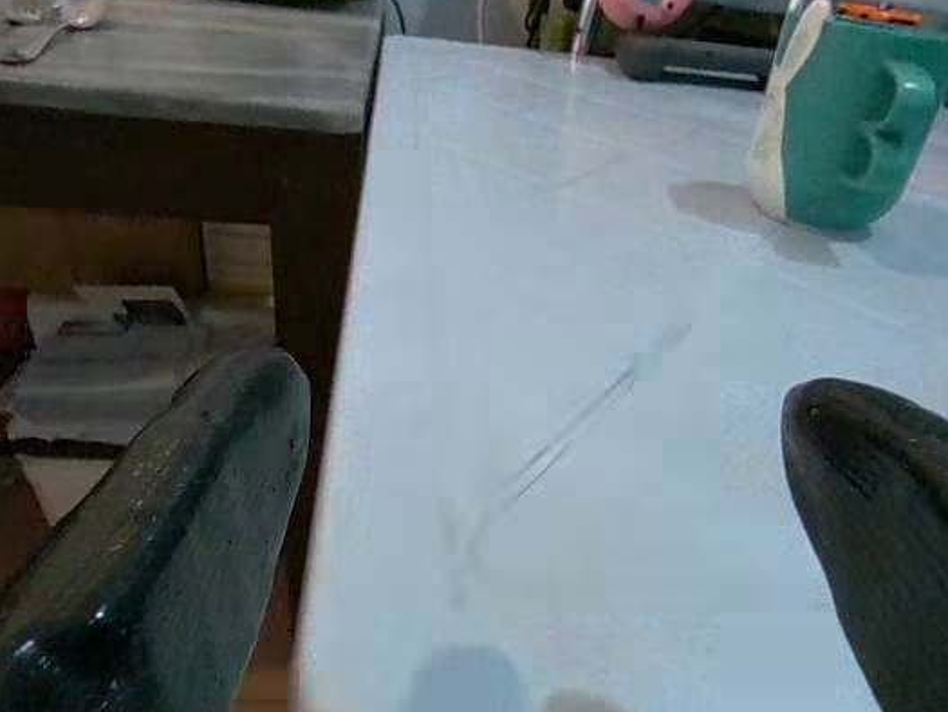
The mug — depth? A rough figure will do. Spell it out.
=> thirteen inches
Verify: width of the mug > 1.5 inches? Answer yes or no.
=> yes
